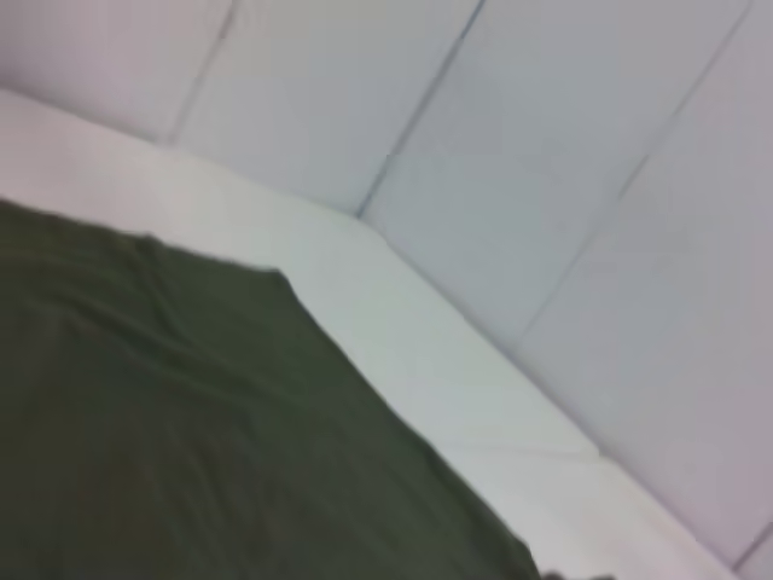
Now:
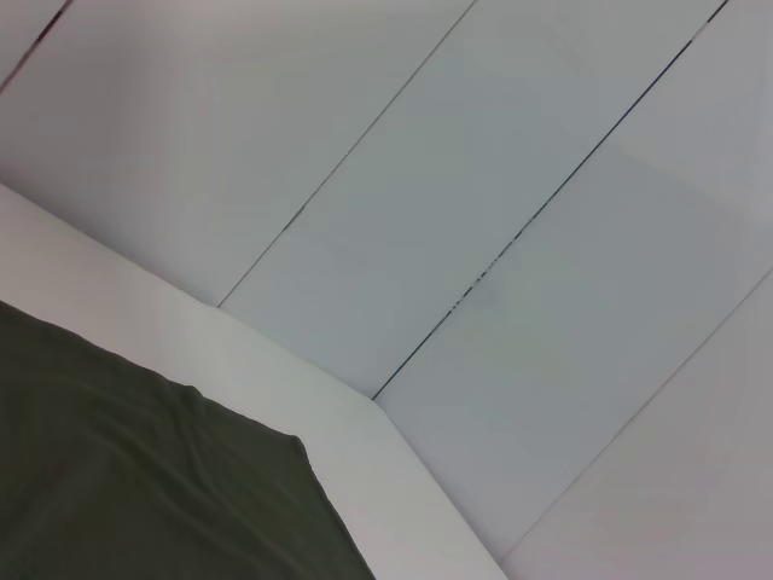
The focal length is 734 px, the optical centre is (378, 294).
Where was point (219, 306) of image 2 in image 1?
[169, 143]
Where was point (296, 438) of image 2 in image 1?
[277, 269]
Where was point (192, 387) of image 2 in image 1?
[150, 233]
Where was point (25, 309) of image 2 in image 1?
out of view
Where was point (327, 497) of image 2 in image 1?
[319, 322]
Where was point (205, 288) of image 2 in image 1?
[149, 125]
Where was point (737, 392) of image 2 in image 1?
[736, 138]
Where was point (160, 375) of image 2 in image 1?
[109, 226]
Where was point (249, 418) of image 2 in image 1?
[221, 257]
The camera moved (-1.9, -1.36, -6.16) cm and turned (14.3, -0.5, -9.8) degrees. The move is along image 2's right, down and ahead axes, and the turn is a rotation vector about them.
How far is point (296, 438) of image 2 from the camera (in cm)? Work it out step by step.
Same point in image 1: (277, 269)
Lens distortion: small
Corrected for the turn = (277, 269) rotated by (-14.3, 0.5, 9.8) degrees = (271, 437)
Shift in x = 271 - 296 = -25 px
Pixels from centre = 271 - 378 = -107 px
Depth = (focal length × move right - pixels from centre × move ahead) / shift = (734 × (-1.9) - (-107) × (-6.16)) / (-25) = (-1394.6 - 659.12) / (-25) = -2053.72 / (-25) = 82.1 cm
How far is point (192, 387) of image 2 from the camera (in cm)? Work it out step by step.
Same point in image 1: (150, 233)
Lens distortion: small
Corrected for the turn = (150, 233) rotated by (-14.3, 0.5, 9.8) degrees = (154, 379)
Shift in x = 154 - 192 = -38 px
Pixels from centre = 154 - 378 = -224 px
Depth = (focal length × move right - pixels from centre × move ahead) / shift = (734 × (-1.9) - (-224) × (-6.16)) / (-38) = (-1394.6 - 1379.84) / (-38) = -2774.44 / (-38) = 73.0 cm
